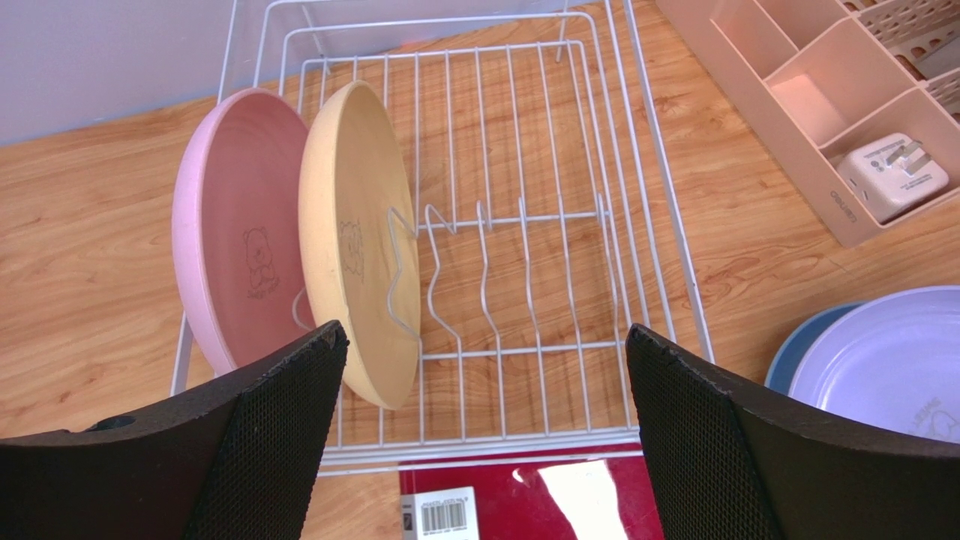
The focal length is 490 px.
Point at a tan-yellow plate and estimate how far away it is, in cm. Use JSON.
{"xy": [355, 186], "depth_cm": 31.3}
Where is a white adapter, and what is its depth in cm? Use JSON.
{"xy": [891, 173], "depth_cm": 37.6}
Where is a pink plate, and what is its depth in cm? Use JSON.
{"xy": [238, 271], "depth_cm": 27.9}
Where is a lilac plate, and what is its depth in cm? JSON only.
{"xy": [878, 372], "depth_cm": 34.6}
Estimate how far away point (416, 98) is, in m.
0.478
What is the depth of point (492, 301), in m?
0.408
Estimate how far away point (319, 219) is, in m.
0.214
